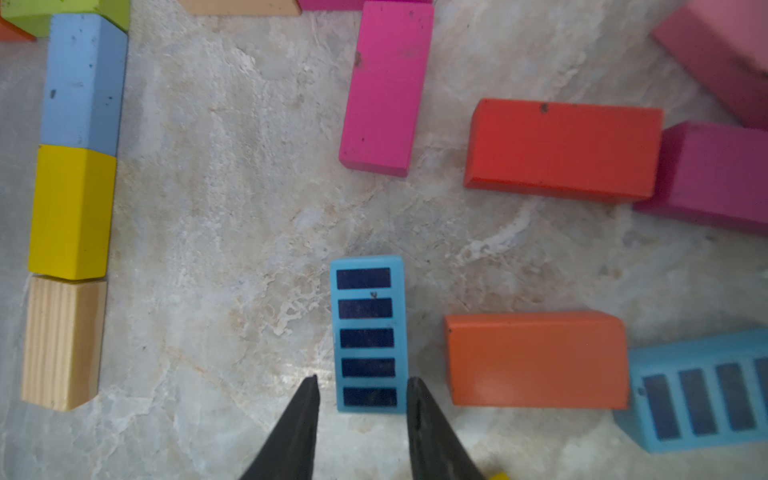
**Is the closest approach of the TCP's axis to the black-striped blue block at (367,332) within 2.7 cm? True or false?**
true

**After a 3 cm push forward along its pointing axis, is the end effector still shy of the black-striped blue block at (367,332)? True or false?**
false

